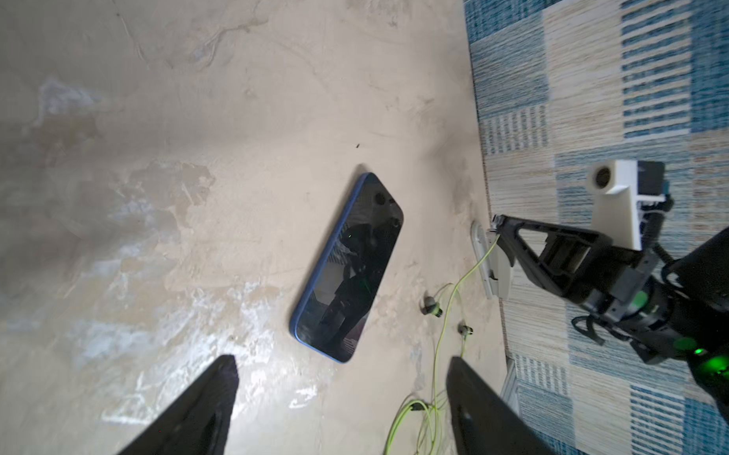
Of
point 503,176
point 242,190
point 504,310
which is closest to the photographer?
point 242,190

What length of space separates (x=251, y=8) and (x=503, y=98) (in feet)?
1.450

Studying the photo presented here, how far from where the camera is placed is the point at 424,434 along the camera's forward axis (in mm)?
321

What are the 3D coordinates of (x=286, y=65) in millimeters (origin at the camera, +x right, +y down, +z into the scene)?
(-55, -106, 178)

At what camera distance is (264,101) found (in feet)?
0.543

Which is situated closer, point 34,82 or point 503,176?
point 34,82

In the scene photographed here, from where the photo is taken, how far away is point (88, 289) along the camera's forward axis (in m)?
0.105

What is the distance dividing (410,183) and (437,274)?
0.121m

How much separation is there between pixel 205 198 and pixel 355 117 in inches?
5.62

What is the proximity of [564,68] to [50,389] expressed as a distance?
0.592 meters

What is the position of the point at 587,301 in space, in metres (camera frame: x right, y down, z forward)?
(0.202, 0.063, 0.257)

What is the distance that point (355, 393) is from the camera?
0.763 feet

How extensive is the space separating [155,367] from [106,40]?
144 millimetres

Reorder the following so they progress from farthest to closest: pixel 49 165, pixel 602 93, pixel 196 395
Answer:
1. pixel 602 93
2. pixel 49 165
3. pixel 196 395

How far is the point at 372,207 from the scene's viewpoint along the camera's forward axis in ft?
0.794

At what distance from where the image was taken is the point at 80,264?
0.339 feet

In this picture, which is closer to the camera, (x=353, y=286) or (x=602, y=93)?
(x=353, y=286)

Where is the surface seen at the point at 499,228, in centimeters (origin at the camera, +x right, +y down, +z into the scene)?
(14.6, 0.0, 29.9)

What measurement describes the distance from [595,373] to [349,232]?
0.606 meters

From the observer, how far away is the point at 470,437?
0.084 m

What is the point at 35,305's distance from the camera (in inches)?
3.72

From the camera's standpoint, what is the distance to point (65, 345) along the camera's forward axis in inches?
3.96

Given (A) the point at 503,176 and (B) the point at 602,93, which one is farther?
(A) the point at 503,176
